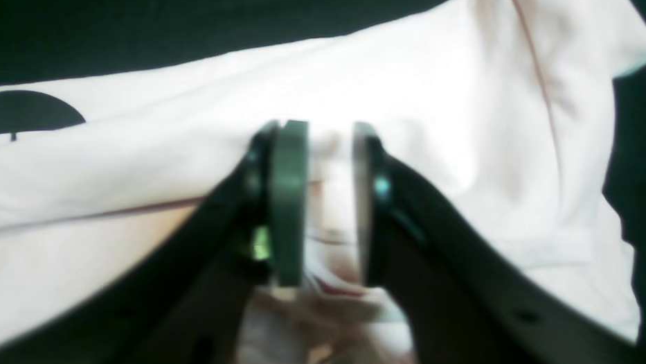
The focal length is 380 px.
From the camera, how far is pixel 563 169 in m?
0.13

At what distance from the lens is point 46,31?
146mm

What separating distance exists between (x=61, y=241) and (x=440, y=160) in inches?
5.33

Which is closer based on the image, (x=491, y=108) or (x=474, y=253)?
(x=474, y=253)

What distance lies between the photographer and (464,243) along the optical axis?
2.82 inches

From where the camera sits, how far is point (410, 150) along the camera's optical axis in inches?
5.32

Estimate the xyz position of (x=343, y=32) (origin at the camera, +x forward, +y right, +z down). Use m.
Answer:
(0.155, 0.008, -0.061)

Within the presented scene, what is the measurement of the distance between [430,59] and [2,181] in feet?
0.51

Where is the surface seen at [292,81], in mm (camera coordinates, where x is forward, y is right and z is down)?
(137, -11, -36)

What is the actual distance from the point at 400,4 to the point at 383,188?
10.3 centimetres

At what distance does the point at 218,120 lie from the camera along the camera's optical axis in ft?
0.43

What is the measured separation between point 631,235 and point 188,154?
194 mm

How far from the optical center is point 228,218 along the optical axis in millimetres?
81

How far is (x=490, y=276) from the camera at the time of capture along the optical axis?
0.208 ft

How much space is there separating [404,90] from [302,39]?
4.8cm

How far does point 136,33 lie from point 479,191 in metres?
0.14

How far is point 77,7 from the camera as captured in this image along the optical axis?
147 mm

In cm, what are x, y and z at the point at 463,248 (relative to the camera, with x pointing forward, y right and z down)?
(7.0, 2.6, 1.2)

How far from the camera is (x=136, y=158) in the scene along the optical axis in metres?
0.13

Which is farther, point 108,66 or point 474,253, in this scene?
point 108,66
